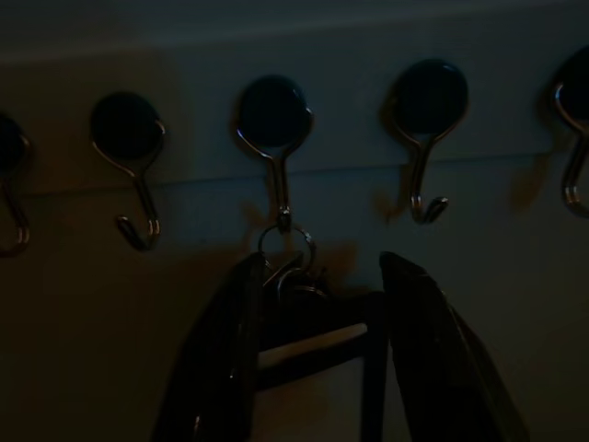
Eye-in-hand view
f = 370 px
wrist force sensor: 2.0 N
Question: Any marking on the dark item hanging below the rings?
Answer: It has a pale slanted stripe across its dark upper edge.

Question: For this image, determine the depth of the hook at 273,157. Round it. Tell me briefly.
Answer: The hook at 273,157 sits about 11 centimetres away.

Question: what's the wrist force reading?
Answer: 2.0 N

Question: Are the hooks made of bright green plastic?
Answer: No, they're shiny metal.

Question: Along the optical axis, what's the offset from the surface at 151,56 to the spot at 286,268? Round it. Tell me briefly.
Answer: 3 centimetres, approximately.

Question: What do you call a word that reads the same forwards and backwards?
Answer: It's called a palindrome.

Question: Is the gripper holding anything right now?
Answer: It doesn't look like it's gripping anything; the dark item between the fingers hangs from a hook by its ring.

